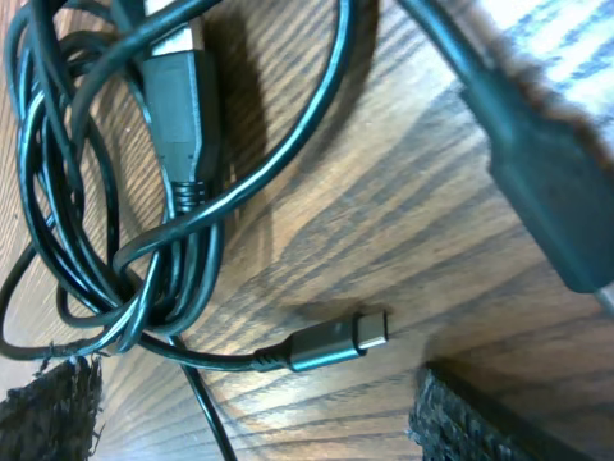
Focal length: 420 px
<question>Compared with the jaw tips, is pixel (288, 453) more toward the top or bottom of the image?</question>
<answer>bottom</answer>
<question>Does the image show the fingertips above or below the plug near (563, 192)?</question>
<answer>below</answer>
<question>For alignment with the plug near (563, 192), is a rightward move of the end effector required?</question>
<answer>yes</answer>
